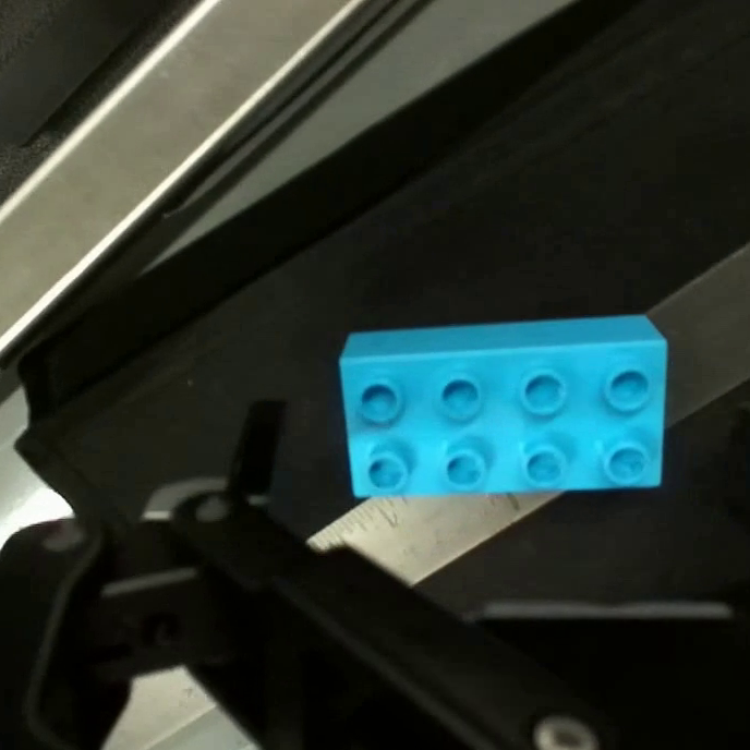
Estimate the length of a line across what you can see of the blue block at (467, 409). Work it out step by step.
Physical size ≈ 6.0 cm
Edge pixels: (344, 416), (663, 400)
Size in the image = √((663 − 344)² + (416 − 400)²) = 319 px
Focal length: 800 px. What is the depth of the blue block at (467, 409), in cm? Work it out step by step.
Depth = focal length × physical size / size in the image = 800 × 6.0 / 319 = 15.0 cm
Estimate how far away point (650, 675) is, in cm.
8.6
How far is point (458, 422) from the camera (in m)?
0.155
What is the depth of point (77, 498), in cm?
22.7
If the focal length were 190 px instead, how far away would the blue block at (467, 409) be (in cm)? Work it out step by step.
Depth = focal length × physical size / size in the image = 190 × 6.0 / 319 = 3.6 cm
